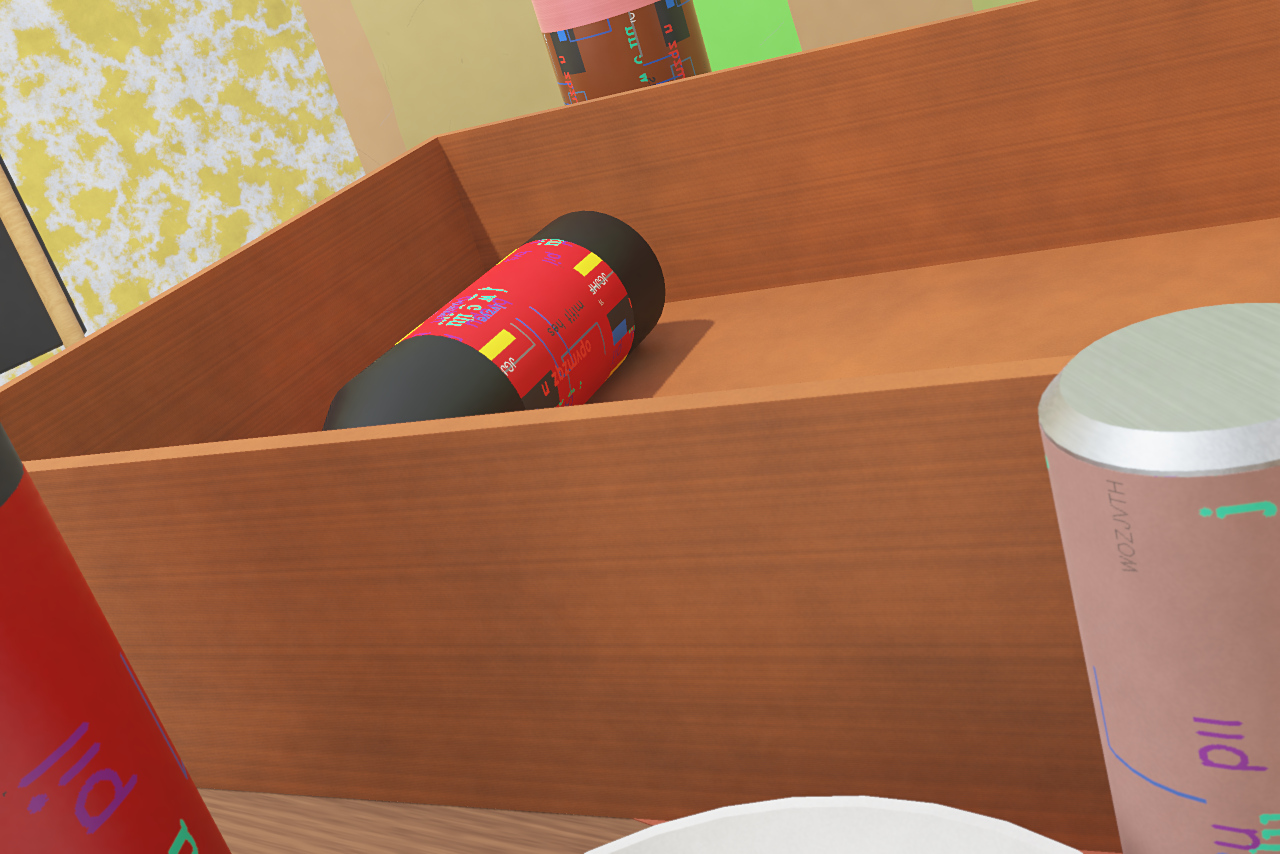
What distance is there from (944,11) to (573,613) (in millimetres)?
682

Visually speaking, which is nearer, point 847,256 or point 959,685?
point 959,685

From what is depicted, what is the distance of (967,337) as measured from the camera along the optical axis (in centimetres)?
57.5

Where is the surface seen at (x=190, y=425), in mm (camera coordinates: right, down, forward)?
(-195, -1, 574)

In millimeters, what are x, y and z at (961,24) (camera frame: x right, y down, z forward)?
(147, -184, 608)

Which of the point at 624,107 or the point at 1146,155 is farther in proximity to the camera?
the point at 624,107

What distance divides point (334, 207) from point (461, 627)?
374 mm

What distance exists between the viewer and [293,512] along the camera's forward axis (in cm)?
35.3

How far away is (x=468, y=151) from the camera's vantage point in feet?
2.444

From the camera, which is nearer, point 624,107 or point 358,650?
point 358,650

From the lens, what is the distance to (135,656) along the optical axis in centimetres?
41.5

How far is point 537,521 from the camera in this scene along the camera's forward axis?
0.320 metres

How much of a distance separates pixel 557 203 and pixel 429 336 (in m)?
0.216

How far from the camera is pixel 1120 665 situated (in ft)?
0.703

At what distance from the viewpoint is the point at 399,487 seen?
0.333 m

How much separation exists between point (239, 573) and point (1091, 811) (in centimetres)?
23.2

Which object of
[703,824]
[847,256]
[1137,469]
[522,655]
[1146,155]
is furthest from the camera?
[847,256]

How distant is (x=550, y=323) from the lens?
1.893 ft

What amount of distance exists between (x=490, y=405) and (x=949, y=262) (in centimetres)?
26.5

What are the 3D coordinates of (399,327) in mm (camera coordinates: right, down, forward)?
(-128, -53, 706)

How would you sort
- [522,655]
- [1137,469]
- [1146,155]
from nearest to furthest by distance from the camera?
[1137,469] < [522,655] < [1146,155]

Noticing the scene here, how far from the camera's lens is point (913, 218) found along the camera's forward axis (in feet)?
2.169
